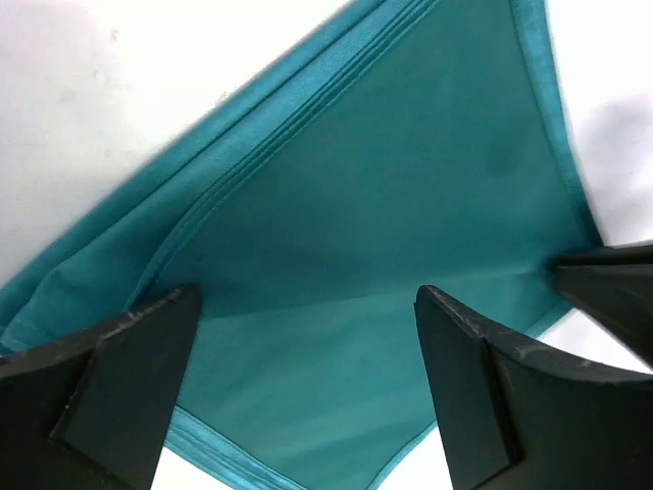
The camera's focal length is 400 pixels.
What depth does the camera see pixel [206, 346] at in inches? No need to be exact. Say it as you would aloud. six inches
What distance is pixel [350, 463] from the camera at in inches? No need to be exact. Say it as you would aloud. nine inches
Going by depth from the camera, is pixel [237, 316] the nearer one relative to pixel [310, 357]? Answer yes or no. yes
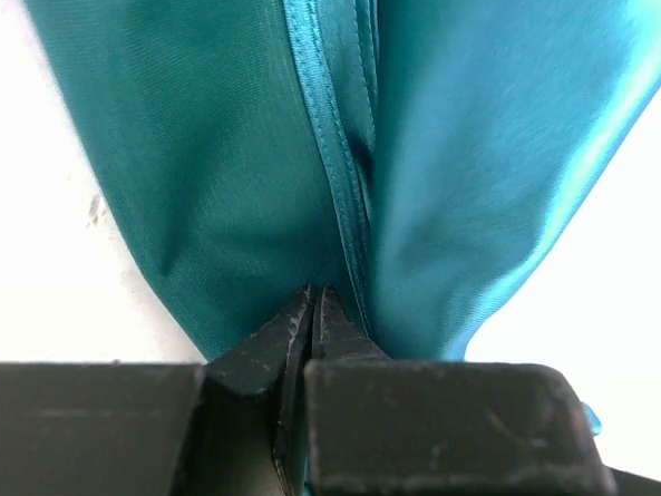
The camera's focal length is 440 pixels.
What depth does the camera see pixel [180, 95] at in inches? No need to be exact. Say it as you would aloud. four inches
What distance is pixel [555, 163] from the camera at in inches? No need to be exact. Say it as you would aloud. five inches
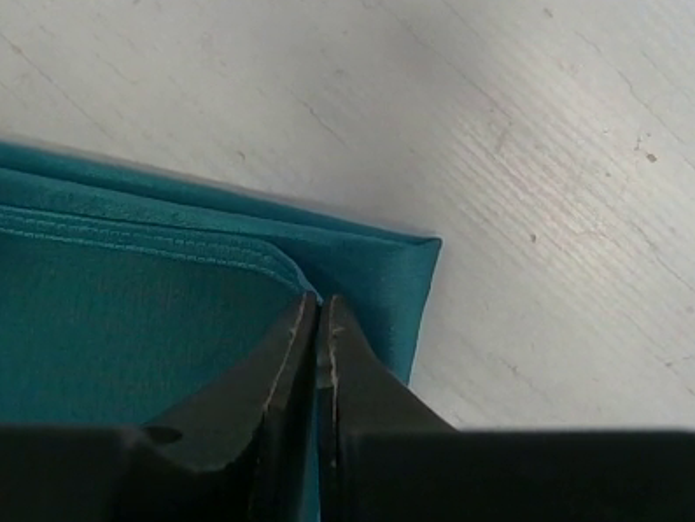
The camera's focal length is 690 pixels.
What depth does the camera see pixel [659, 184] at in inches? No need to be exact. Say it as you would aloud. seven inches
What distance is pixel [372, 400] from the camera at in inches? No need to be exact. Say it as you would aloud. three inches
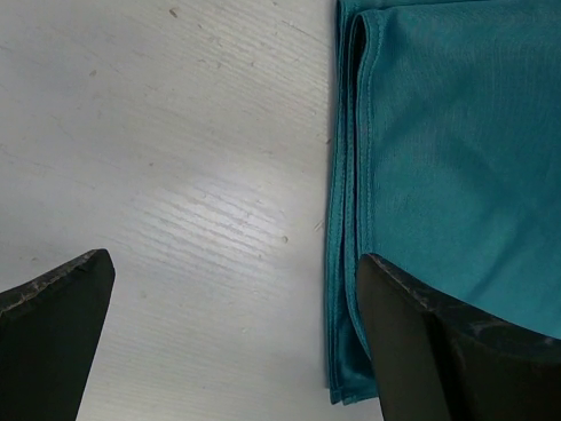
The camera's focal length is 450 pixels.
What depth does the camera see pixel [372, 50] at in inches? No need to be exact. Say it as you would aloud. nine inches
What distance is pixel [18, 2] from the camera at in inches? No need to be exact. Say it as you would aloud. seven inches
